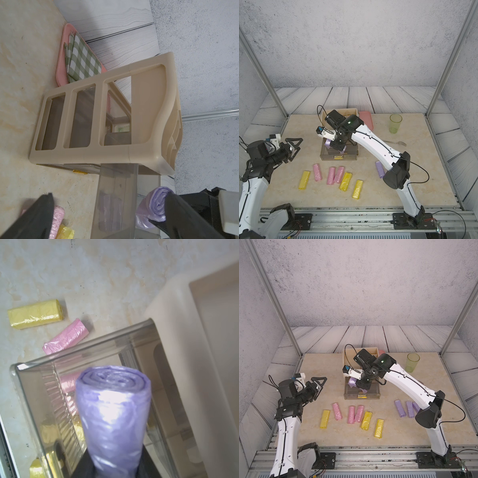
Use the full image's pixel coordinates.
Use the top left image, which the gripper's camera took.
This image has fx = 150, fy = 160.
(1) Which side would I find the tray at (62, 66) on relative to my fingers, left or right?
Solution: left
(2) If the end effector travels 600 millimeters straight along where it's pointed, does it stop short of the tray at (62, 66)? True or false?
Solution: False
